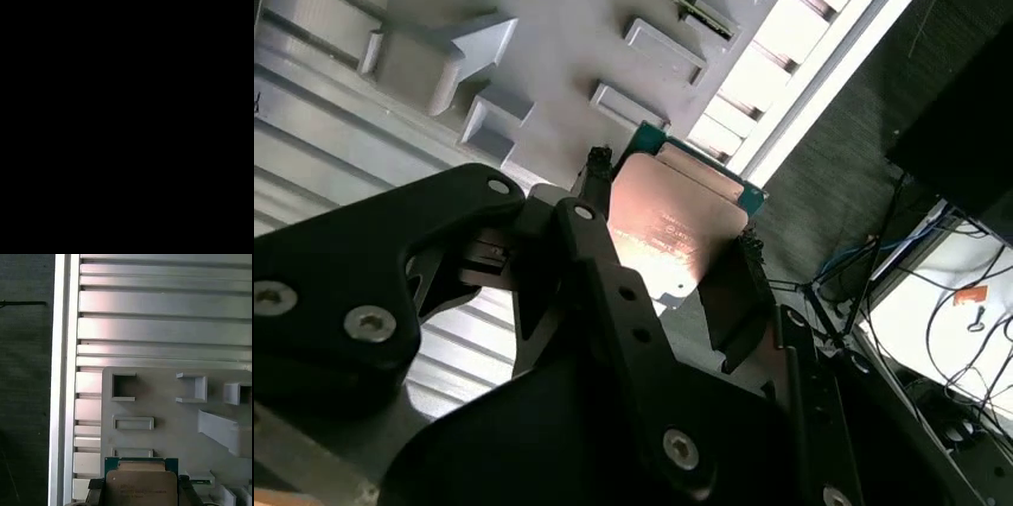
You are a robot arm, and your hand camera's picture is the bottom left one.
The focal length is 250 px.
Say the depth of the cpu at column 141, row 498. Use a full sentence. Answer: The cpu at column 141, row 498 is at a depth of 5.7 inches.
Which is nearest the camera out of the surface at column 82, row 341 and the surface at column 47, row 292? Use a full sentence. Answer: Out of the surface at column 82, row 341 and the surface at column 47, row 292, closest to the camera is the surface at column 82, row 341.
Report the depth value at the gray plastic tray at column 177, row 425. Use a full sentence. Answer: The distance from the camera to the gray plastic tray at column 177, row 425 is 14.2 inches.
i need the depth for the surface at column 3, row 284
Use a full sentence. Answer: The distance from the camera to the surface at column 3, row 284 is 49.2 inches.
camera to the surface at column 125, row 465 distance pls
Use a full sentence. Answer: From the lens, the surface at column 125, row 465 is about 6.2 inches away.
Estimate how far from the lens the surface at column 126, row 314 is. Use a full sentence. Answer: The distance between the camera and the surface at column 126, row 314 comes out to 14.7 inches.
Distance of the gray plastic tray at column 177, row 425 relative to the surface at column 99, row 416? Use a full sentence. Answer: distance from the surface at column 99, row 416 to the gray plastic tray at column 177, row 425 is roughly 4.5 inches
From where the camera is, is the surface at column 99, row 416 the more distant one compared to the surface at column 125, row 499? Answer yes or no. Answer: yes
